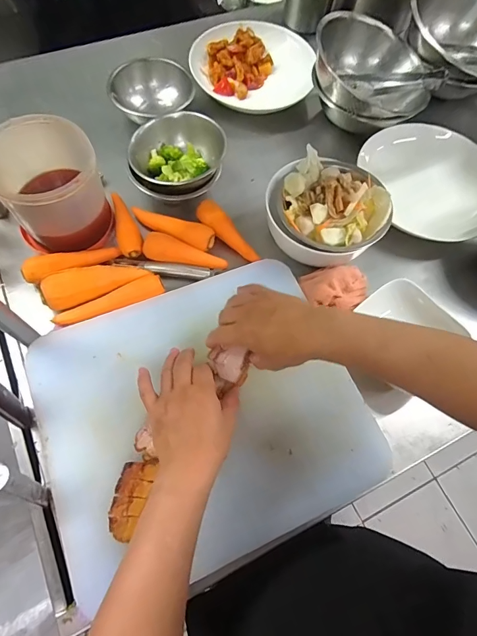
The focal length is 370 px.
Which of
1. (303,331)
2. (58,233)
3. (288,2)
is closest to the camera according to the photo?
(303,331)

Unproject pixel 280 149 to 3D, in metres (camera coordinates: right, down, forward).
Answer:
(0.087, -0.347, 0.753)

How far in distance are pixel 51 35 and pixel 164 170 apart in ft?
2.961

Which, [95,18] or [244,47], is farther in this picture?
[95,18]

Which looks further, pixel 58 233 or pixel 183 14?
pixel 183 14

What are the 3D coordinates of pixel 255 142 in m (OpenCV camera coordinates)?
(0.036, -0.361, 0.755)

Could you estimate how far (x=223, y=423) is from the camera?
39.2 centimetres

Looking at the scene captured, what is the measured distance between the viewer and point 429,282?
23.90 inches

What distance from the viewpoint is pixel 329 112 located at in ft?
2.283

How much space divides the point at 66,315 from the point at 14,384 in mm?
115

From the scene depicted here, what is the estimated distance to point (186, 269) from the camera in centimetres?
58.0

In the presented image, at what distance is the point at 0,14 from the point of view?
4.746 ft

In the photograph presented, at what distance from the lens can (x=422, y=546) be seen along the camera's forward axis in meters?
1.147

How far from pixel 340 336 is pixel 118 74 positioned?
2.063 ft

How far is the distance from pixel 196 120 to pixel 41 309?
0.392 metres

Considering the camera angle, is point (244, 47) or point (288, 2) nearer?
point (244, 47)

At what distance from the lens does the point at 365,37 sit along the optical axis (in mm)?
690

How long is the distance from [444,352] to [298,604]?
0.264 m

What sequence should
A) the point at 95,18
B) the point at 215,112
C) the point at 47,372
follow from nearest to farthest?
the point at 47,372
the point at 215,112
the point at 95,18

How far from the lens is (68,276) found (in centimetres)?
51.0

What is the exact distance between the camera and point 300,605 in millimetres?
331

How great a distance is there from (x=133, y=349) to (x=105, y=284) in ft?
0.368

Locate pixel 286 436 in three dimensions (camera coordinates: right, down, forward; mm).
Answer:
(60, 149, 459)
